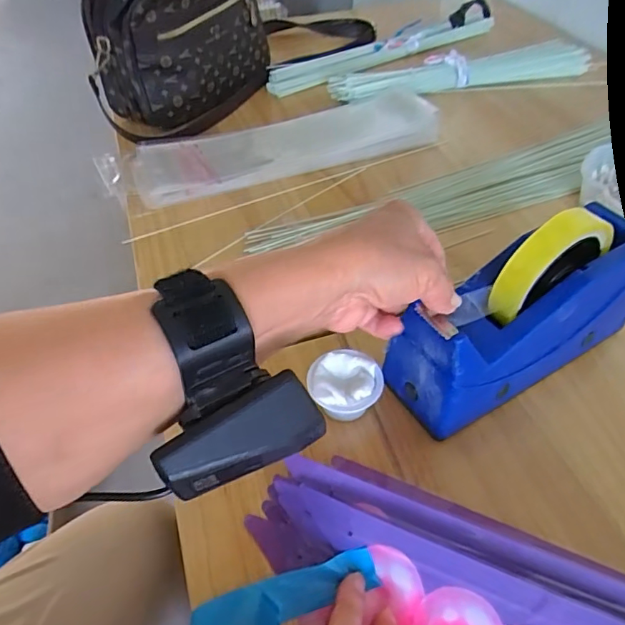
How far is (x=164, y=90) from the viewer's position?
0.665 meters

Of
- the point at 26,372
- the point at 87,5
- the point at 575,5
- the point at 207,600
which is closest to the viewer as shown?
the point at 26,372

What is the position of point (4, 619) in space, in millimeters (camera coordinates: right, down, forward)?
(-181, 181, 310)

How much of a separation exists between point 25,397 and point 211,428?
7.1cm

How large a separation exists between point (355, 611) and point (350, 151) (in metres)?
0.504

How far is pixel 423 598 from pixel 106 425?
20.7 centimetres

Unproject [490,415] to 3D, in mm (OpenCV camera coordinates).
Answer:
(131, 76, 387)

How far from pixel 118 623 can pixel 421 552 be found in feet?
0.641

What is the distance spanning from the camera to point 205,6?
0.652 metres

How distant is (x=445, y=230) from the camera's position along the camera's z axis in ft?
1.792

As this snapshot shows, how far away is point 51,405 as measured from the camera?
0.194 metres

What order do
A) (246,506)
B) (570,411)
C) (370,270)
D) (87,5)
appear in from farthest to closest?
(87,5), (570,411), (246,506), (370,270)

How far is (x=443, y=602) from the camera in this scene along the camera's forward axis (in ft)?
0.962

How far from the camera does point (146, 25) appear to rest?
60.6cm

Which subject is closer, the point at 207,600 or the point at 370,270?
the point at 370,270

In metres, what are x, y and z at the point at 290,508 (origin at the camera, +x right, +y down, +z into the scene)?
(-0.014, 0.125, 0.337)

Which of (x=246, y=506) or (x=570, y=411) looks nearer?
(x=246, y=506)

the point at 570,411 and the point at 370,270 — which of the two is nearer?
the point at 370,270

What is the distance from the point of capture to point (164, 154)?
0.621 metres

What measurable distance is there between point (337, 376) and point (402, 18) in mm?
847

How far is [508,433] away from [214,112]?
1.864 ft

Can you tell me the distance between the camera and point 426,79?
728 millimetres

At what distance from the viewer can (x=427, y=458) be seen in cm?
37.0
